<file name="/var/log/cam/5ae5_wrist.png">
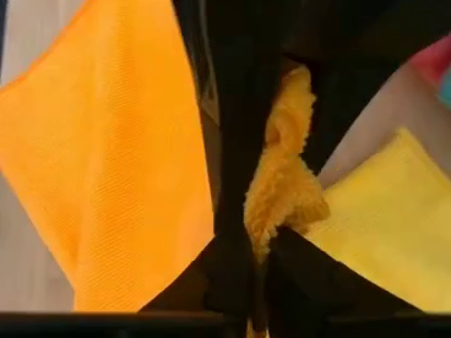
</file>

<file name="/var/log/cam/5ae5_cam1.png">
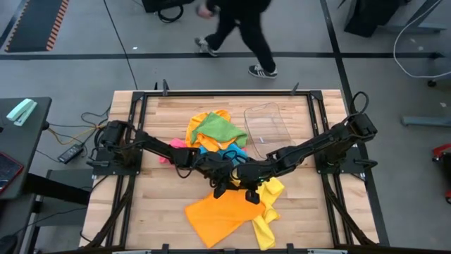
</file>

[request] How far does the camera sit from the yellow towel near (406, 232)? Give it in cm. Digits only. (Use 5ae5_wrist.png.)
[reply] 17.7
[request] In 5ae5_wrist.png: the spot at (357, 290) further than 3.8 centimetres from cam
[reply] Yes.
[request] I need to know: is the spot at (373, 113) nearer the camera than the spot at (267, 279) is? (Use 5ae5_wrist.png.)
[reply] No.
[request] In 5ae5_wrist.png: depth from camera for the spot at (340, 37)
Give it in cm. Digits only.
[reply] 8.8
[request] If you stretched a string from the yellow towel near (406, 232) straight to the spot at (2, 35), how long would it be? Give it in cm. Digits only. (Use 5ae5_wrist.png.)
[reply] 34.1
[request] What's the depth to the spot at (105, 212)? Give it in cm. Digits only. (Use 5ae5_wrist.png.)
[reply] 22.8
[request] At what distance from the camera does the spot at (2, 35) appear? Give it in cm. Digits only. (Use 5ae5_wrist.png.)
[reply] 32.9
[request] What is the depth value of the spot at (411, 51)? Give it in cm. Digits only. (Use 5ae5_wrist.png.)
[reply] 9.0
